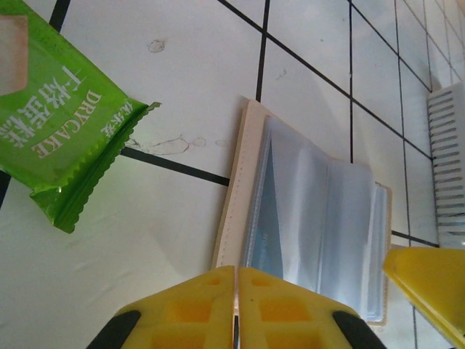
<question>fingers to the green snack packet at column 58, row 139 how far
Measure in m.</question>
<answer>0.070</answer>
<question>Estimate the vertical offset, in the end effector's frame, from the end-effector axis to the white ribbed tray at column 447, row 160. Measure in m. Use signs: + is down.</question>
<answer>0.053</answer>
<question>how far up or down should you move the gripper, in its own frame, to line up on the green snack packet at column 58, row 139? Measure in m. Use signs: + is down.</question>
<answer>-0.044</answer>
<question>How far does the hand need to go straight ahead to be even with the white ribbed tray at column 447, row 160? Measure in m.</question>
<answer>0.225</answer>
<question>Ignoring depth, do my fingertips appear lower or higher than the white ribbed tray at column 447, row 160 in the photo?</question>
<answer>lower</answer>
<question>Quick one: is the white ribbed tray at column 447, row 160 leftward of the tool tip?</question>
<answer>no</answer>
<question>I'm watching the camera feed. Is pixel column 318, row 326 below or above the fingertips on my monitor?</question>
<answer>below</answer>
